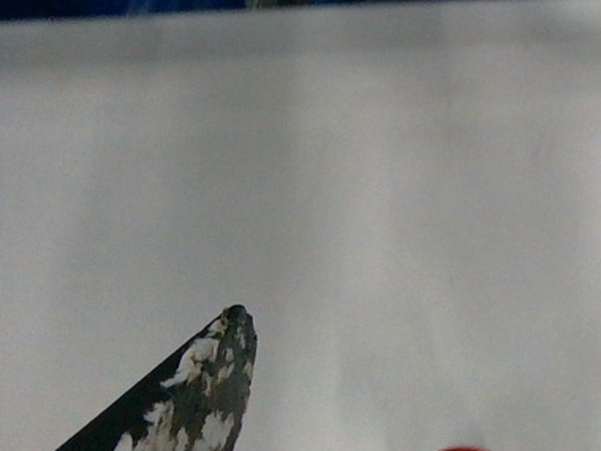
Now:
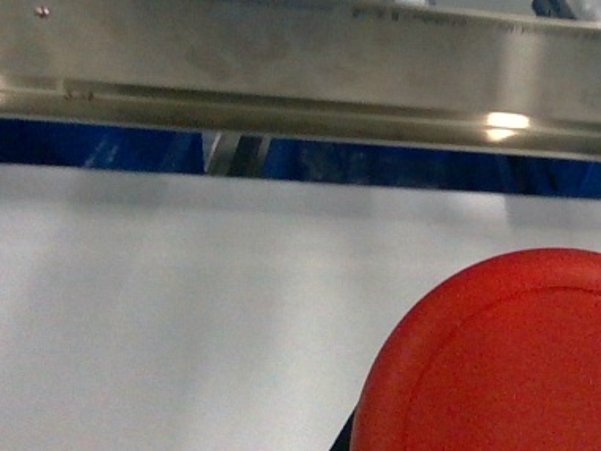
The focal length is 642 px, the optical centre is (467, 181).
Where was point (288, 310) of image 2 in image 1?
[343, 187]
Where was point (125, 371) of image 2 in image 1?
[136, 289]
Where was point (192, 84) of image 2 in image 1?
out of view
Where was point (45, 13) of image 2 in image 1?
out of view
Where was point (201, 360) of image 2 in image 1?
[234, 266]
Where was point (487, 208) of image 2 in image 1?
out of view
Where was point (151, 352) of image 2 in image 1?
[166, 260]
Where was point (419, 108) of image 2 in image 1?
out of view
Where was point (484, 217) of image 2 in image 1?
out of view
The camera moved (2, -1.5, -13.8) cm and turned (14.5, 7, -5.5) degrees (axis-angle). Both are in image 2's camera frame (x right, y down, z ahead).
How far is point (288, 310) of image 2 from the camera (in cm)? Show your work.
Match in image 1: (343, 187)
Lens distortion: small
Without the rotation = (343, 187) rotated by (-14.5, -7, 5.5) degrees = (245, 339)
Disparity in x = 245 − 288 = -43 px
Pixels from centre = 245 − 467 = -222 px
Depth = (focal length × move right − pixels from centre × move ahead) / disparity = (642 × 2 − (-222) × (-13.8)) / (-43) = (1284 − 3063.6) / (-43) = -1779.6 / (-43) = 41.4 cm
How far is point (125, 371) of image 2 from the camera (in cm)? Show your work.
Match in image 1: (136, 289)
Lens distortion: small
Without the rotation = (136, 289) rotated by (-14.5, -7, 5.5) degrees = (-21, 441)
Disparity in x = -21 − 125 = -146 px
Pixels from centre = -21 − 467 = -488 px
Depth = (focal length × move right − pixels from centre × move ahead) / disparity = (642 × 2 − (-488) × (-13.8)) / (-146) = (1284 − 6734.4) / (-146) = -5450.4 / (-146) = 37.3 cm
